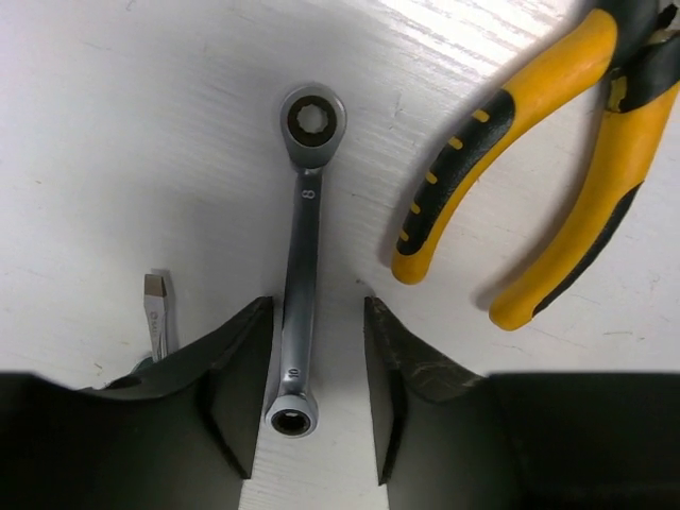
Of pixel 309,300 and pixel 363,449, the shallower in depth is pixel 309,300.
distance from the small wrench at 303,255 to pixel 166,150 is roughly 52 mm
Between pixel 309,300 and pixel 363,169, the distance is 48 mm.
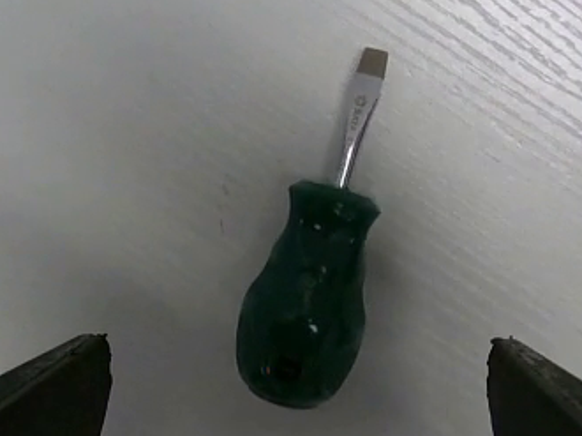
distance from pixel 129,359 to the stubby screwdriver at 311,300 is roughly 74 mm
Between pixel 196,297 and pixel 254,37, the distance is 77 mm.
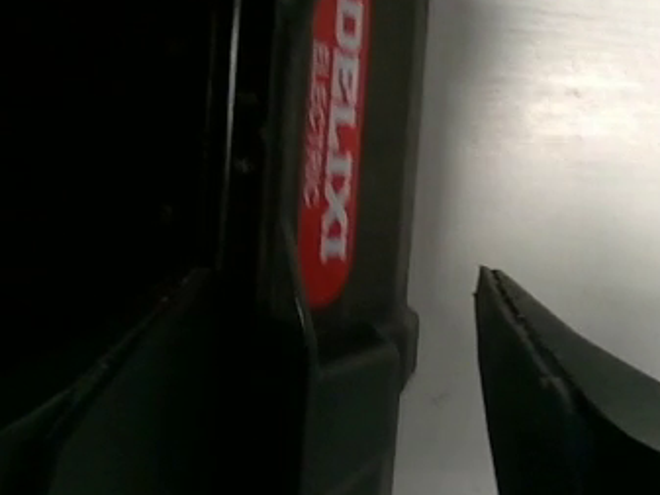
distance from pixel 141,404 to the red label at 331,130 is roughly 71 mm
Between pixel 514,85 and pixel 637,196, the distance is 62 mm.
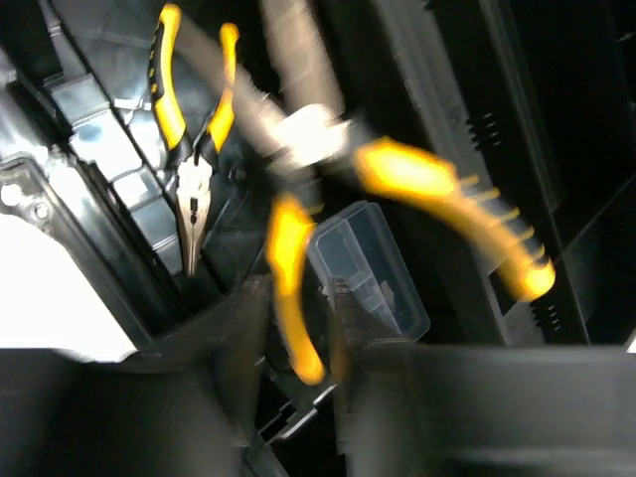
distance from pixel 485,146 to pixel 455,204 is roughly 76 mm
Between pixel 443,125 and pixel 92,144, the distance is 201 mm.
